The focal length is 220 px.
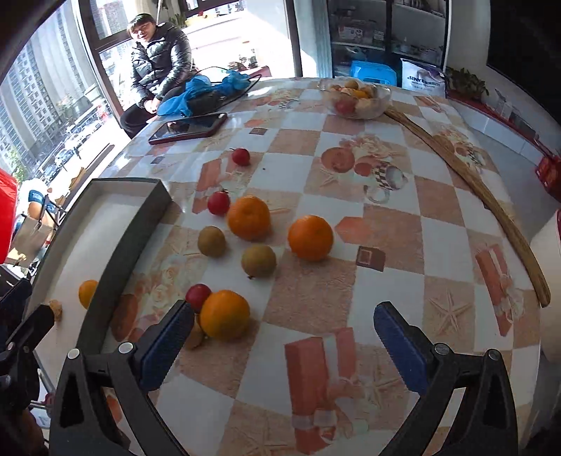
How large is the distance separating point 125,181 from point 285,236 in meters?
0.238

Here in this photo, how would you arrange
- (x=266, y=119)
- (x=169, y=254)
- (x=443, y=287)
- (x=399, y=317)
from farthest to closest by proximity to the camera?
(x=266, y=119), (x=169, y=254), (x=443, y=287), (x=399, y=317)

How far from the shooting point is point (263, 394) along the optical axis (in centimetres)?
12.4

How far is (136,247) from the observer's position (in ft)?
0.632

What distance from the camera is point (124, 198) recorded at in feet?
0.837

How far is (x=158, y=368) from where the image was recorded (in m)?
0.065

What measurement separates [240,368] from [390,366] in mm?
110

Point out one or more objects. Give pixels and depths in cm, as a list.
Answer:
- loose orange (224,314): 13.2 cm

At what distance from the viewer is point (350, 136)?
0.268 metres

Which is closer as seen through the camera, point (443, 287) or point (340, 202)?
point (443, 287)

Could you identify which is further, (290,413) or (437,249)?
(437,249)

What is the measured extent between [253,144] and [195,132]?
0.413 ft

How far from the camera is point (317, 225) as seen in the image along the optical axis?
160 millimetres

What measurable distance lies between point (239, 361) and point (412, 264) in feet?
0.528

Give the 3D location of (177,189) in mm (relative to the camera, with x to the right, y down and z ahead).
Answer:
(-134, -65, 248)

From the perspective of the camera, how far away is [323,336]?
144mm

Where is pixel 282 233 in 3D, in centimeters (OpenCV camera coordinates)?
(-0.1, -0.6, 19.4)

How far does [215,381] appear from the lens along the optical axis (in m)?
0.131
